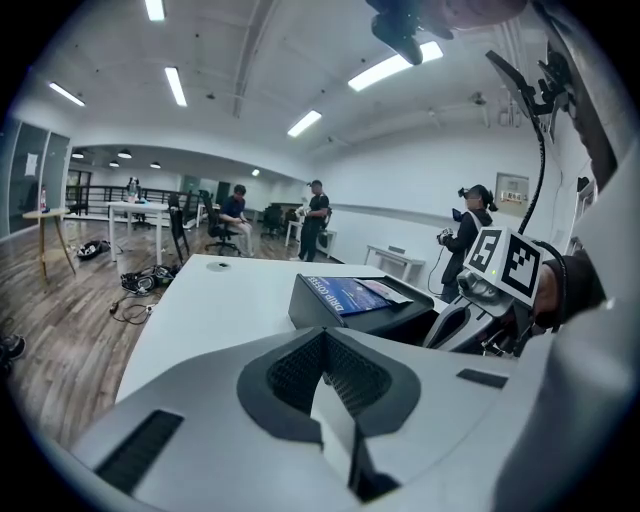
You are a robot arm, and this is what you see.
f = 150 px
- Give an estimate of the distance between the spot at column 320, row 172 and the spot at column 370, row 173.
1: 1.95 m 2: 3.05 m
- 1
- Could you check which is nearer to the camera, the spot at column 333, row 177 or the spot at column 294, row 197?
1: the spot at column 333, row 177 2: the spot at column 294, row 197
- 1
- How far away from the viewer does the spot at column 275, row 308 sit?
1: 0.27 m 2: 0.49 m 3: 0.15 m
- 1
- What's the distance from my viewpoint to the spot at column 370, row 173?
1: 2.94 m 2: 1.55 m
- 1
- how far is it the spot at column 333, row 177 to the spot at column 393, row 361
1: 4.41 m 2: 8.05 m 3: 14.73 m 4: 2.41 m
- 1
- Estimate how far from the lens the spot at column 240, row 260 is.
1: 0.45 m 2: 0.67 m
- 1
